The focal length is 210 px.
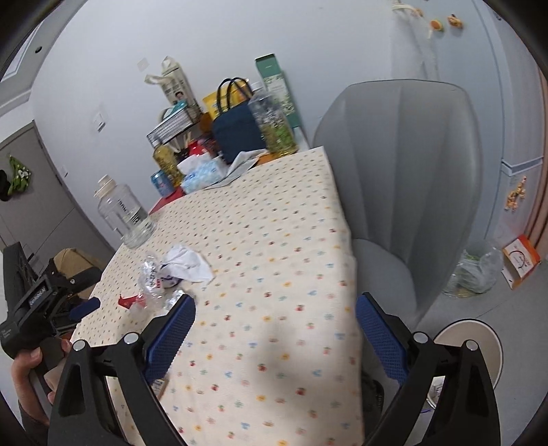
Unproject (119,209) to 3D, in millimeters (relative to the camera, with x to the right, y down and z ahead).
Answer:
(-423, -72, 461)

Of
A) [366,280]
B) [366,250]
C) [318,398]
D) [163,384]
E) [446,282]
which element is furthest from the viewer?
[366,250]

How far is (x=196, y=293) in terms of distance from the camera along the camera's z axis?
28.8 cm

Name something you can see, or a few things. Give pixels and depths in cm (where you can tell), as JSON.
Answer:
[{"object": "orange box", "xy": [521, 261]}, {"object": "grey chair", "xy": [404, 185], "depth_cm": 41.8}, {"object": "plastic bag", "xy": [474, 274]}, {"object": "round bin", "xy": [471, 330]}, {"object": "white tissue", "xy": [187, 262], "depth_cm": 32.0}]

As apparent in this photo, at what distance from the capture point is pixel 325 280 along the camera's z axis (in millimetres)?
226

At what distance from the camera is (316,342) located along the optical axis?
17.6 cm

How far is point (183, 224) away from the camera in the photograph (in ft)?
1.604

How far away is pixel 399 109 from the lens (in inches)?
14.18

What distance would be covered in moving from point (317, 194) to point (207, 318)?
0.880 feet

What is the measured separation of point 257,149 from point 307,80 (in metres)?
0.474

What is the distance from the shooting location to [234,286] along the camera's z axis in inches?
10.71

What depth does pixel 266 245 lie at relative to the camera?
0.309 m

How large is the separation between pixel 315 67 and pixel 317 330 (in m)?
0.989

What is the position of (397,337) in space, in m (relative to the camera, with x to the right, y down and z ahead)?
(0.050, 0.041, 0.068)

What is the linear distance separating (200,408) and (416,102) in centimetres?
61.5

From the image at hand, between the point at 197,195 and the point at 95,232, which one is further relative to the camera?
the point at 95,232

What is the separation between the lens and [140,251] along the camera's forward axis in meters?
0.488

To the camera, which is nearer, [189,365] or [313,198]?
[189,365]
